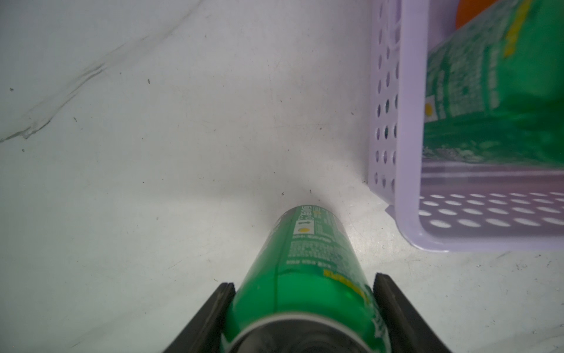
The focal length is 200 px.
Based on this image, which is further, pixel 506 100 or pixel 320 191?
pixel 320 191

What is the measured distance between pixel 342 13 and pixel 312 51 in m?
0.03

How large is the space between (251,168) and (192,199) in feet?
0.19

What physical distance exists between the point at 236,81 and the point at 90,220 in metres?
0.17

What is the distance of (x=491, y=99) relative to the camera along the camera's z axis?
0.08 meters

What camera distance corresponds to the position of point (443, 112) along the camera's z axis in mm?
107

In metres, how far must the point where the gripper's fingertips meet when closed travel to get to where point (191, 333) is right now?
0.04

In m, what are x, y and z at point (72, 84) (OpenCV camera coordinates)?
(-0.175, -0.070, 0.160)

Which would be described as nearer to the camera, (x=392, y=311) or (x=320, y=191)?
(x=392, y=311)

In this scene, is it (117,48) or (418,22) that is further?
(117,48)

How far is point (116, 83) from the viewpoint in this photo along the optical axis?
15.9 cm

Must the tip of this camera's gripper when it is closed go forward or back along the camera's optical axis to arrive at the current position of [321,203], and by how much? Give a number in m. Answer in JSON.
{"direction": "forward", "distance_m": 0.075}

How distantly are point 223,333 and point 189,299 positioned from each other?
0.15 m

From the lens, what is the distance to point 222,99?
6.27 inches

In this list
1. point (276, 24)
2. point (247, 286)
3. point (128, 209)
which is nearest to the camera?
point (247, 286)

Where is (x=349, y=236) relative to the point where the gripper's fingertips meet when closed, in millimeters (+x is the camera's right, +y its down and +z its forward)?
(53, -1, 79)

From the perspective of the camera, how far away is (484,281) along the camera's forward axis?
7.09 inches

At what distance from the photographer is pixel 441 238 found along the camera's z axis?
0.303 feet

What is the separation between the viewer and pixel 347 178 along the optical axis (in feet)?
0.55

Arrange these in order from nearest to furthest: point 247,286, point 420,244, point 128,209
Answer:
point 247,286
point 420,244
point 128,209

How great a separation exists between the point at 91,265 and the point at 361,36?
29.8cm

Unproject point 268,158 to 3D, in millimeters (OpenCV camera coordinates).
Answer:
(-17, -14, 166)

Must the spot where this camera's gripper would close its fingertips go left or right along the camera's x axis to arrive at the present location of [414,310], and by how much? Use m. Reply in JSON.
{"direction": "right", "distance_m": 0.049}

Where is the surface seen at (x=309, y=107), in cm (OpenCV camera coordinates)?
(1.7, -5.2, 15.9)

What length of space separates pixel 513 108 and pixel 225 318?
0.13 m

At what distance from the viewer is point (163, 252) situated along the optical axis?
0.18m

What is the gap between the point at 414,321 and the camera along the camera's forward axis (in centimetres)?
7.2
